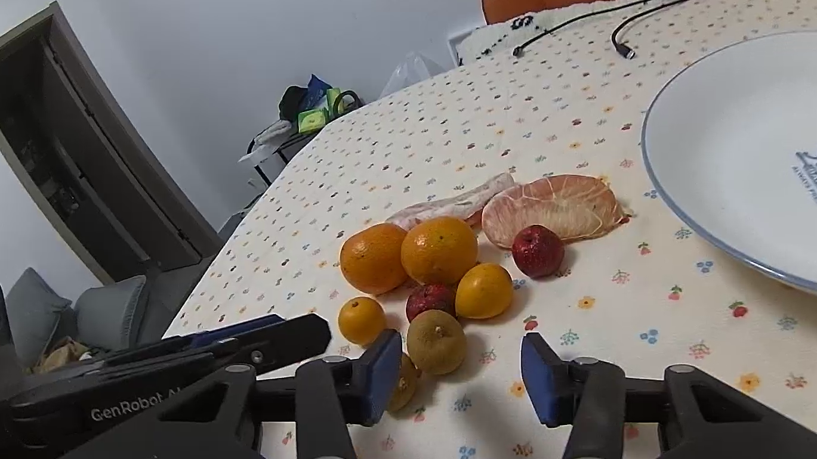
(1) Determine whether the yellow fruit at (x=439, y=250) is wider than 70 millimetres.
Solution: No
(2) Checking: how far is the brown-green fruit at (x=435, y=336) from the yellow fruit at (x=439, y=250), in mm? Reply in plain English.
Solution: They're about 49 millimetres apart.
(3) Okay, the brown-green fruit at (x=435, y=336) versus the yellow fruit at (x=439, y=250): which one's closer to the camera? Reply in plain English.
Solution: The brown-green fruit is closer.
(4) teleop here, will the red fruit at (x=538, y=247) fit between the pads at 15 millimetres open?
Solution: No
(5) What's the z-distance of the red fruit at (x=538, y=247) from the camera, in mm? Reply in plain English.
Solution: I'd say 202 millimetres.
